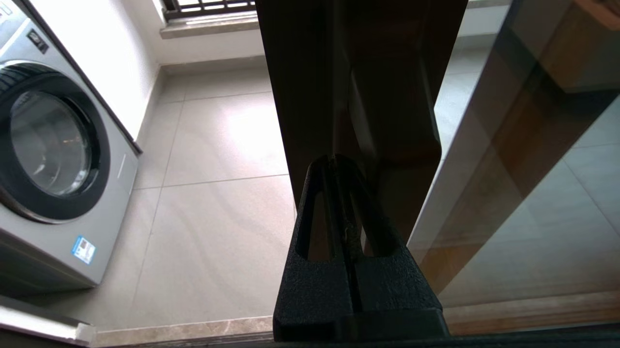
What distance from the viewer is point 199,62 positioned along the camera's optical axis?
1891mm

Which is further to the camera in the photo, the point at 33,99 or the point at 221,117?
the point at 221,117

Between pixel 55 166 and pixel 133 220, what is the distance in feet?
1.349

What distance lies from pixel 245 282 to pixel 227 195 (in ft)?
1.329

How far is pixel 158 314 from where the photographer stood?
1.114 metres

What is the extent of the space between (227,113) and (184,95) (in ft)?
1.046

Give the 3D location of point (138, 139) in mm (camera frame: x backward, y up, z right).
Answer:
(-1529, 177, -838)

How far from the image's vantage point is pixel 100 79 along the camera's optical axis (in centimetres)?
129.3

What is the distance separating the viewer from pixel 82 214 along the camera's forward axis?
1053mm

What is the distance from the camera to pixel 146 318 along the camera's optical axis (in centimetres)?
111.2

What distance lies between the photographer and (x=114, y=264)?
1.231 metres

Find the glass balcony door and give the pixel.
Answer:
(358, 87)

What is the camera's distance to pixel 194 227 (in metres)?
1.300

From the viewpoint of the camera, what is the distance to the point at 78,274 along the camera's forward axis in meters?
1.058

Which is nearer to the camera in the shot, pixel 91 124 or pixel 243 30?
pixel 91 124

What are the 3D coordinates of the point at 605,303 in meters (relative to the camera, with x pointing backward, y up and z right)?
(-0.990, -0.419, 0.974)

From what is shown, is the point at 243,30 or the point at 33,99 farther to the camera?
the point at 243,30

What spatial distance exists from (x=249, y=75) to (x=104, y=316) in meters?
1.397
